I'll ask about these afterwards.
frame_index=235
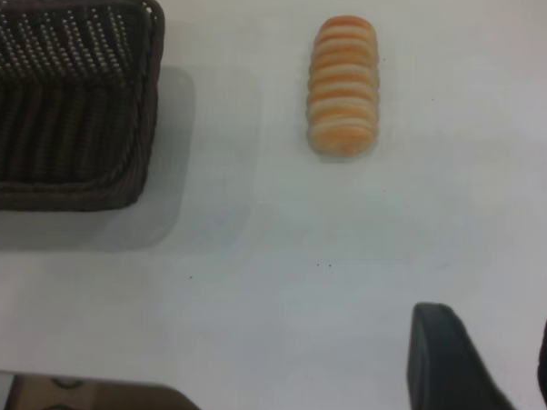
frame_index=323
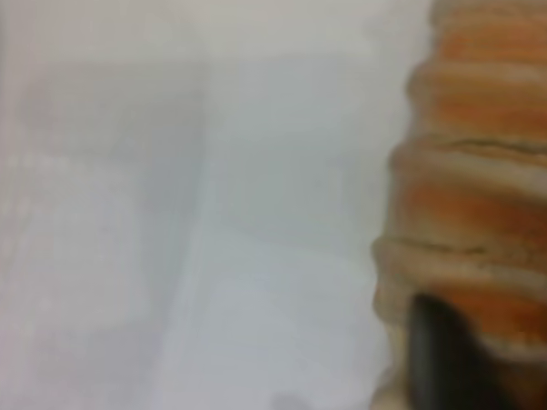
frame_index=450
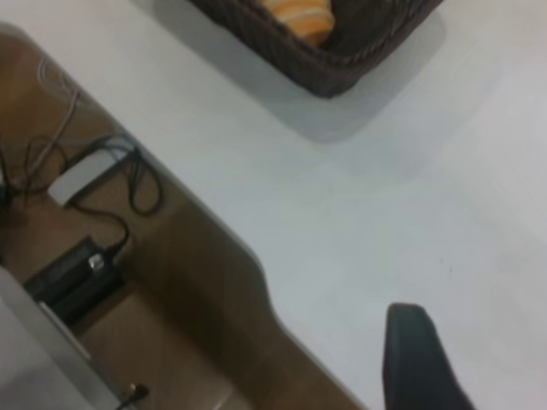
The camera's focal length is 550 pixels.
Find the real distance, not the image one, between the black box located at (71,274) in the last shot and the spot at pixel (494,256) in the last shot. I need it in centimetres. 120.3
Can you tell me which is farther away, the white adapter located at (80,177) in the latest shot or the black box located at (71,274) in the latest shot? white adapter
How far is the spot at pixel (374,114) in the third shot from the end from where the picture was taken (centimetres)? 47.4
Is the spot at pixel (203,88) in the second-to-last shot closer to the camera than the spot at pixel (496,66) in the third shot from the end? yes
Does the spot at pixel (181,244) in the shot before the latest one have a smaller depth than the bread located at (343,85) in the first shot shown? yes
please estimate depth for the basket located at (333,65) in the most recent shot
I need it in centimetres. 42.7
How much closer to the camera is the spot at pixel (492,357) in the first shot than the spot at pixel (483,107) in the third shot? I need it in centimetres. 10.1
